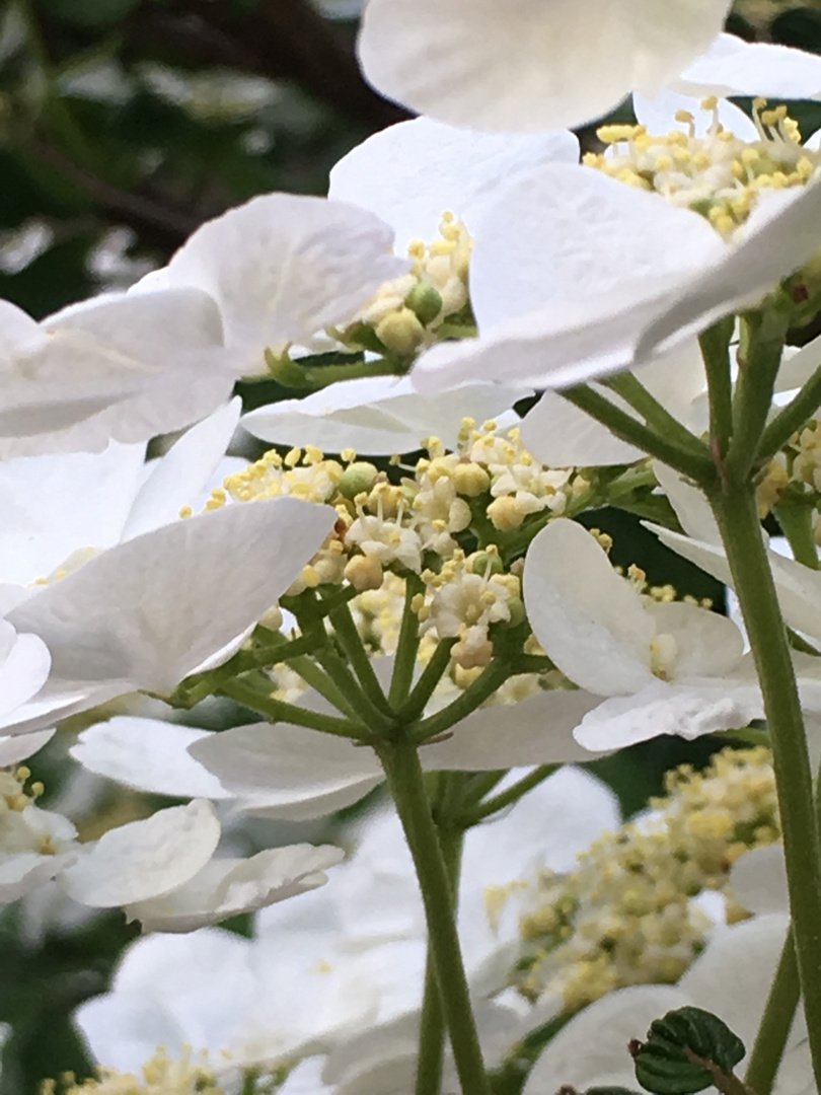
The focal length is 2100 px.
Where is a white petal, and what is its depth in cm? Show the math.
Location: (173, 592)
Endpoints: (51, 649), (332, 518)
Span in pixels = √((332 − 51)² + (649 − 518)²) = 310 px
Physical span ≈ 2.6 cm
Depth = focal length × physical span / span in pixels = 2100 × 2.6 / 310 = 17.6 cm
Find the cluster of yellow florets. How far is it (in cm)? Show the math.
Location: (649, 884)
Endpoints: (529, 998), (769, 768)
Span in pixels = √((769 − 529)² + (998 − 768)²) = 332 px
Physical span ≈ 4.3 cm
Depth = focal length × physical span / span in pixels = 2100 × 4.3 / 332 = 27.2 cm
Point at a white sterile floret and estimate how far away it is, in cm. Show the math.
Location: (633, 647)
Endpoints: (527, 560), (737, 726)
Span in pixels = √((737 − 527)² + (726 − 560)²) = 268 px
Physical span ≈ 2.5 cm
Depth = focal length × physical span / span in pixels = 2100 × 2.5 / 268 = 19.6 cm
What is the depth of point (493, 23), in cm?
16.8
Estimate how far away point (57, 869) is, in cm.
22.6
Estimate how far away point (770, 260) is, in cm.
15.1
